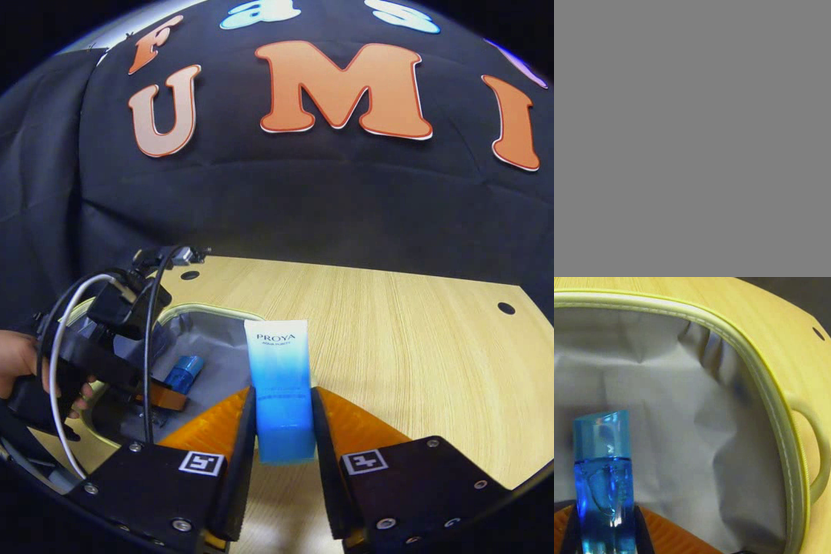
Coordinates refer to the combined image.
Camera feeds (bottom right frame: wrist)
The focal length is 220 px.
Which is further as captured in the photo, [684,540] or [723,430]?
[723,430]

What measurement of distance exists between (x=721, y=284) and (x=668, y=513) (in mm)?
500

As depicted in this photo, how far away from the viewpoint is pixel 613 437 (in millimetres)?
114

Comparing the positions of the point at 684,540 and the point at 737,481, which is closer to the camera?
the point at 684,540

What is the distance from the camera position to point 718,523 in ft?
0.55

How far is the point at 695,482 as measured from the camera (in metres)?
0.17

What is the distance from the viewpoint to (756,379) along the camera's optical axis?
0.17 meters

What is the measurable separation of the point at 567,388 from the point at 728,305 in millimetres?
349

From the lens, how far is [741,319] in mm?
356

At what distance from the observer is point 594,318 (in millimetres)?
148

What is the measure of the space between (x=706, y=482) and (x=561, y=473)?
0.383ft

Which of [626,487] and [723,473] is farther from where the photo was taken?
[723,473]

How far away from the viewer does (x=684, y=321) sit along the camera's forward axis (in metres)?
0.18

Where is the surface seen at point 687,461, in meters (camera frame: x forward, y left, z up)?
(0.176, 0.002, -0.042)

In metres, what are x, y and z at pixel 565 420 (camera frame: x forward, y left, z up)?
(0.142, 0.095, -0.004)

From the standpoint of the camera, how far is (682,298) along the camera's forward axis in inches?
12.33

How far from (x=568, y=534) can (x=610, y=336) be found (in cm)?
17.6
